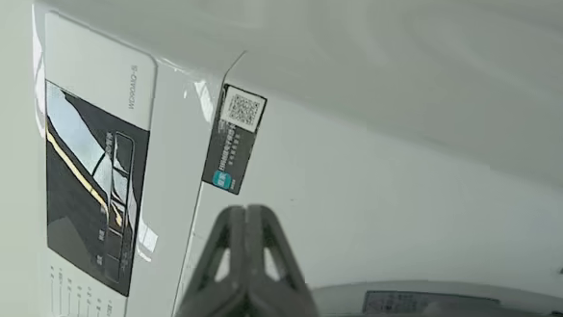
Input: Work out how far the point at (x=152, y=277) is from the camera's viewpoint. Give it in millimeters.
Output: 350
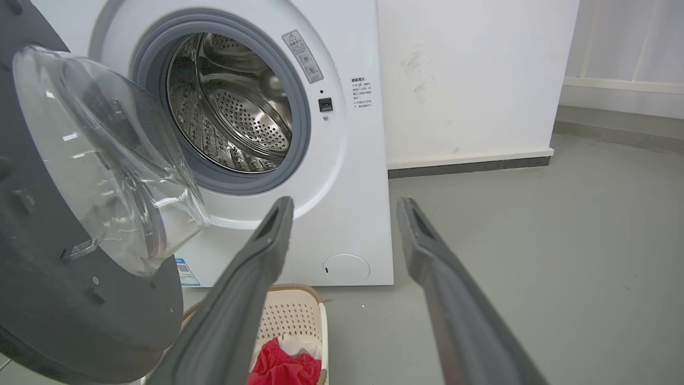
Input: Work out how far the point at (x=458, y=59) is from the camera's viewpoint. Give it in millimeters.
Output: 899
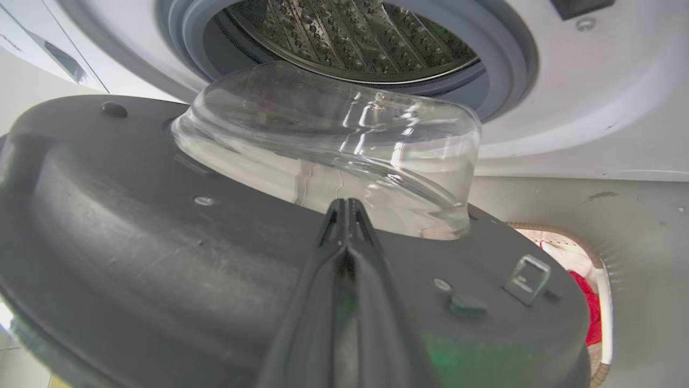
Input: Work out how far the point at (x=610, y=217) is from the camera's viewpoint. Give it in millimeters.
Output: 443
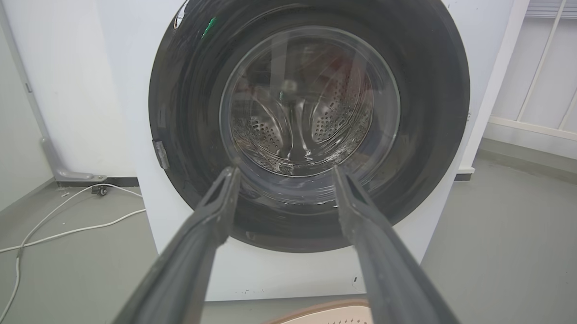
Input: Work out how far the door at pixel (x=427, y=112) is from the camera's viewpoint. Give it in millimeters.
Output: 376
